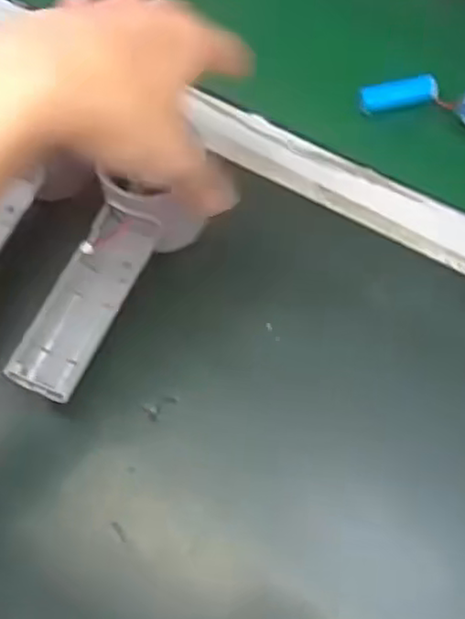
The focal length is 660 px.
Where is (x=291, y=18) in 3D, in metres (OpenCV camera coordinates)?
(0.047, -0.225, 0.529)

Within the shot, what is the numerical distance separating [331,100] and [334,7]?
67 millimetres

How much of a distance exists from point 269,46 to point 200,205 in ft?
0.841

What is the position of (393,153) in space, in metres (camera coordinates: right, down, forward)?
(0.130, -0.125, 0.535)

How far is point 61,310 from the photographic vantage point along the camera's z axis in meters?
0.345

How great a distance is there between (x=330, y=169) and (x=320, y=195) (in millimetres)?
19

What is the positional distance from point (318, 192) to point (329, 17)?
20.0 centimetres

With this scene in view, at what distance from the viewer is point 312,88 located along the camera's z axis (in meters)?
0.541

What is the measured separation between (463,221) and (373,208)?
5.3cm

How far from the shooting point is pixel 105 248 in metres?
0.360

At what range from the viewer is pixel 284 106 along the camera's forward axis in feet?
1.797

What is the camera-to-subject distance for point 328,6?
1.724 feet

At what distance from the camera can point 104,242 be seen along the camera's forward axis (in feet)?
1.185

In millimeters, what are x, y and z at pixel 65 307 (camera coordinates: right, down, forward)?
(-87, -1, 347)

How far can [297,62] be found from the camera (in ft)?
1.766

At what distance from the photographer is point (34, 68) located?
22.5cm

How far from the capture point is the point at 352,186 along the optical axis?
40.5 cm

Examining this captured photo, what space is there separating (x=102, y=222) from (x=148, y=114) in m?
0.107
